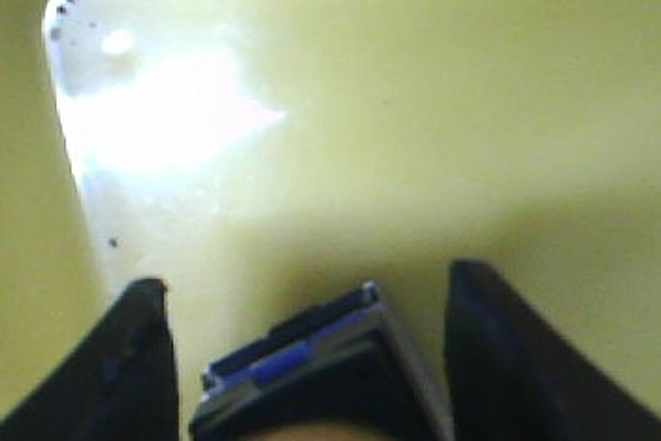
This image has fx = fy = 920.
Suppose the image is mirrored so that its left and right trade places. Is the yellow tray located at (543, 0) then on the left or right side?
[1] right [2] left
2
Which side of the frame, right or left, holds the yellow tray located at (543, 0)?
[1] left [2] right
2
